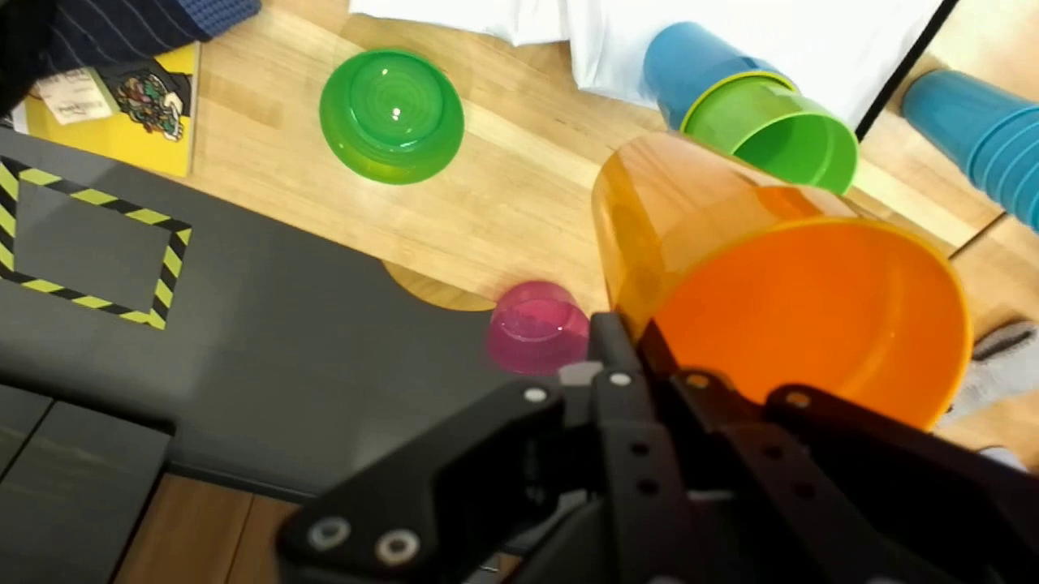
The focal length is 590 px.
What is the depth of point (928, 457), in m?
0.10
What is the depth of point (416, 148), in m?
0.55
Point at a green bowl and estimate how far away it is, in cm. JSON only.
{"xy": [391, 116], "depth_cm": 53.2}
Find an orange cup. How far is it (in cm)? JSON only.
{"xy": [827, 301], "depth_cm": 20.8}
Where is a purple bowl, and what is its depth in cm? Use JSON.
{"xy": [539, 328], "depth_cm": 70.1}
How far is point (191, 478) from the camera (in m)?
2.30
